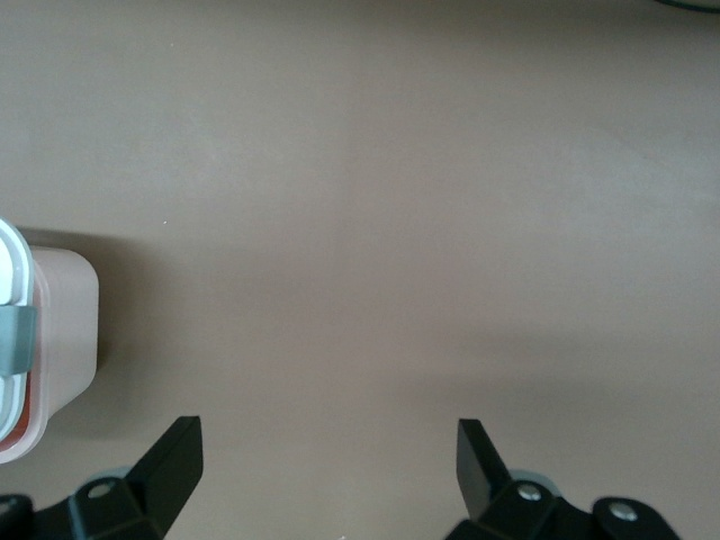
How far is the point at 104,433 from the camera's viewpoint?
59.0cm

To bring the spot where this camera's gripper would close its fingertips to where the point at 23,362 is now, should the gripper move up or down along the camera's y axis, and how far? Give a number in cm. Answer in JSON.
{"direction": "down", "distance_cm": 2.5}

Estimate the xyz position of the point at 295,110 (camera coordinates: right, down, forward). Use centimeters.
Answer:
(-8.4, -20.0, 54.0)

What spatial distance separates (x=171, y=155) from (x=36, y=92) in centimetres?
18.2

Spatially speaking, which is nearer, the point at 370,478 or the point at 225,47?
the point at 225,47

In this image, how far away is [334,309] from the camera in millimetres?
570

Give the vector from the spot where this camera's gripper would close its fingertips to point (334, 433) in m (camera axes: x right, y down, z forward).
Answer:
(-0.027, 0.160, 0.426)

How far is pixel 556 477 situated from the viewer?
597 mm

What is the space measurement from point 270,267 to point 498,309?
0.994 feet

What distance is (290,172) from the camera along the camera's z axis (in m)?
0.549

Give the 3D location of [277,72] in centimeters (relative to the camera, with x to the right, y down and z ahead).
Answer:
(-10.6, -24.6, 53.5)

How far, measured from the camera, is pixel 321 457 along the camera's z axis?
593 millimetres

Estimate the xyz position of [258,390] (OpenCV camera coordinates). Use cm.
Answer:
(-14.0, 16.0, 58.3)

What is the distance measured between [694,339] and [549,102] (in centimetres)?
36.9

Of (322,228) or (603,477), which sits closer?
(322,228)

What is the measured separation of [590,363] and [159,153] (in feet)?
2.050

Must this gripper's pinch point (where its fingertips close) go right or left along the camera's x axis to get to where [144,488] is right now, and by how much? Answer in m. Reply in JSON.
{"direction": "left", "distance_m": 0.046}

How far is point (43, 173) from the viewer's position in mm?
548

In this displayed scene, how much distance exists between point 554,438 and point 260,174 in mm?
526

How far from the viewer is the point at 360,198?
55.3cm

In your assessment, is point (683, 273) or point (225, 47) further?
point (683, 273)

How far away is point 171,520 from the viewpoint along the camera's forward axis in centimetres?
12.7

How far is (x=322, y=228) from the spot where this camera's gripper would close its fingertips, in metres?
0.412

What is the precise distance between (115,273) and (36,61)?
0.906 ft

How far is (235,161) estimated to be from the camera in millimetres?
548
